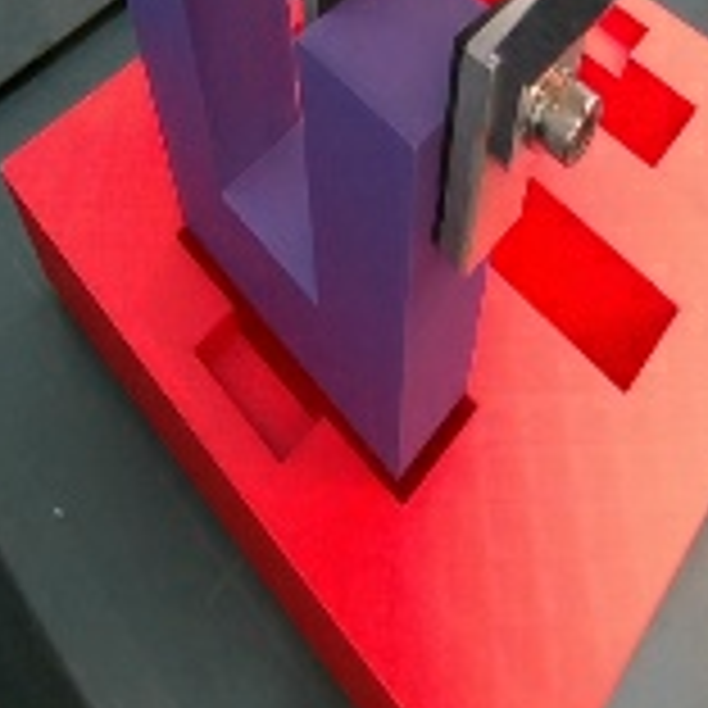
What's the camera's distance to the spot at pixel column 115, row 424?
approximately 26.9 cm
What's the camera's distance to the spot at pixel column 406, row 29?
approximately 13.5 cm
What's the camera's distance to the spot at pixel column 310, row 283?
approximately 19.6 cm
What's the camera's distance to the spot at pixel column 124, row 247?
approximately 23.6 cm
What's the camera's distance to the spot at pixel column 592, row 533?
approximately 19.8 cm
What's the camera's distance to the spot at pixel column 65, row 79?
approximately 34.4 cm
